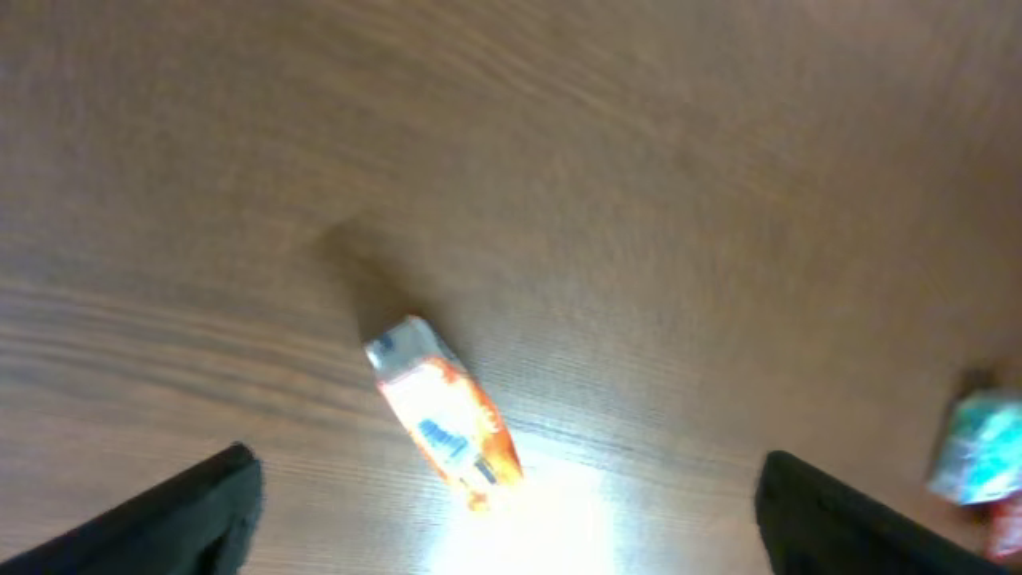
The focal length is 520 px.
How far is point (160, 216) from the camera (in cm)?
19.2
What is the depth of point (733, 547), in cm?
33.6
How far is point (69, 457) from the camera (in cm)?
19.6
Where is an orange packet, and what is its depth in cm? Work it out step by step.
Pixel: (449, 416)
Opposite edges: (388, 332), (505, 494)
Apparent size = √((505 - 388)² + (494 - 332)²) = 200 px
Real size ≈ 8.0 cm
Depth = focal length · real size / apparent size = 520 · 8.0 / 200 = 20.8 cm
